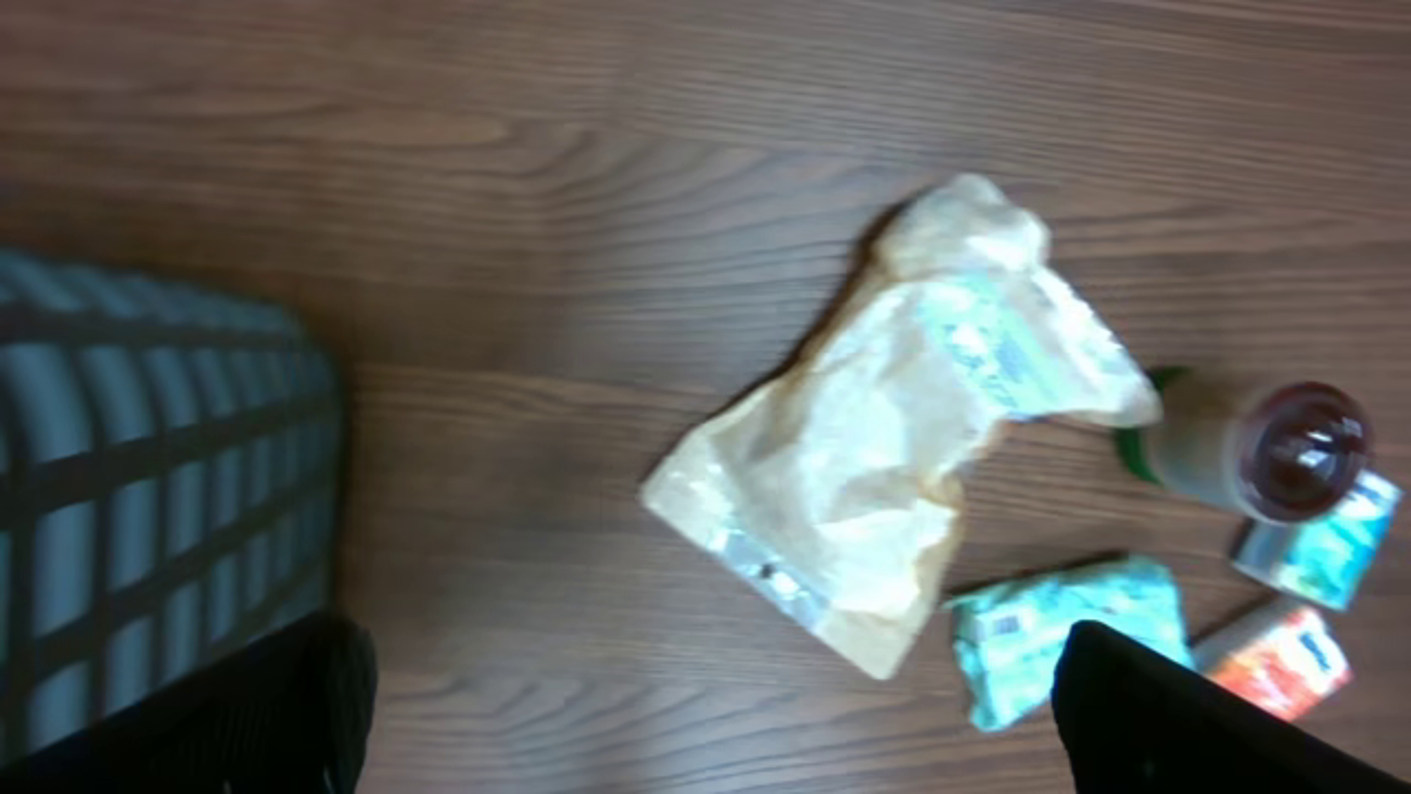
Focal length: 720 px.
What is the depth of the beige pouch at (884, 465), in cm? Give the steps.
True size: about 20.8 cm
Edges: (762, 593), (1061, 283)
Size in the image = sqrt((1061 - 762)^2 + (593 - 283)^2) = 431 px
Distance = focal length * true size / size in the image = 720 * 20.8 / 431 = 34.7 cm
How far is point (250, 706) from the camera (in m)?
0.07
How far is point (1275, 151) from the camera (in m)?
0.38
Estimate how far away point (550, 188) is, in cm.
35.0
